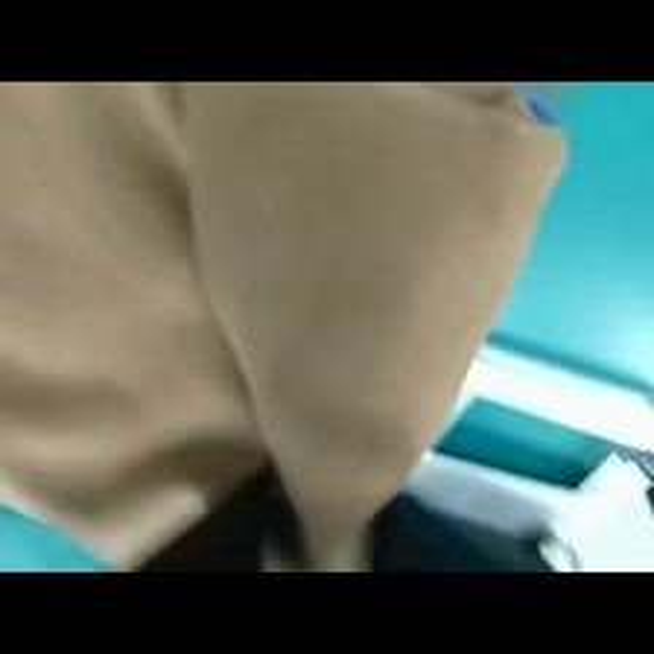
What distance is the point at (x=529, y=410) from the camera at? around 17.7 in
